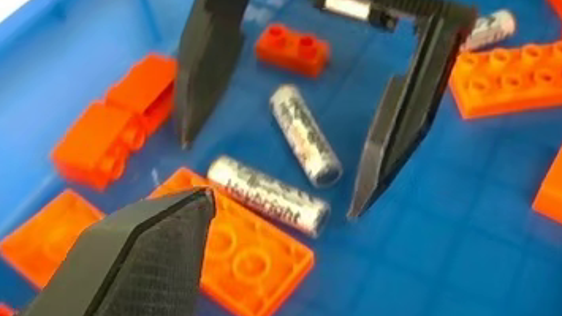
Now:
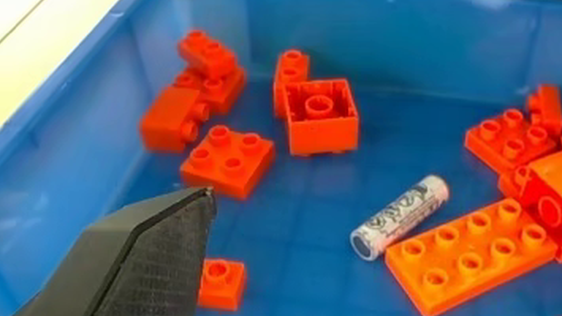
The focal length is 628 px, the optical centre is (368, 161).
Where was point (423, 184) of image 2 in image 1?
[494, 15]
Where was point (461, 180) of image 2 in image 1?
[533, 23]
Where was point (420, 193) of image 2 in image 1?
[488, 21]
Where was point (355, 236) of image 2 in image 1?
hidden
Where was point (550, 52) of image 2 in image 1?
out of view
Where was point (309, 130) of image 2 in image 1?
out of view
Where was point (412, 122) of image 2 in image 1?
out of view
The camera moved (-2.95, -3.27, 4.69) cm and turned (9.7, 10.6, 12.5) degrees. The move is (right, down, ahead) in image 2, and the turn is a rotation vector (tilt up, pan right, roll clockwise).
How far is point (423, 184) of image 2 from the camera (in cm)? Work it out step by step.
Match in image 1: (494, 15)
Lens distortion: small
Corrected for the turn = (494, 15) rotated by (-9.7, -10.6, -12.5) degrees = (353, 114)
Disparity in x = 353 - 423 = -70 px
Pixels from centre = 353 - 368 = -15 px
Depth = (focal length * move right - pixels from centre * move ahead) / disparity = (628 * (-2.95) - (-15) * 4.69) / (-70) = (-1852.6 - (-70.35)) / (-70) = -1782.25 / (-70) = 25.5 cm
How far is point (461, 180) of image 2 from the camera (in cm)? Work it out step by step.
Match in image 1: (533, 23)
Lens distortion: small
Corrected for the turn = (533, 23) rotated by (-9.7, -10.6, -12.5) degrees = (391, 115)
Disparity in x = 391 - 461 = -70 px
Pixels from centre = 391 - 368 = 23 px
Depth = (focal length * move right - pixels from centre * move ahead) / disparity = (628 * (-2.95) - 23 * 4.69) / (-70) = (-1852.6 - 107.87) / (-70) = -1960.47 / (-70) = 28.0 cm
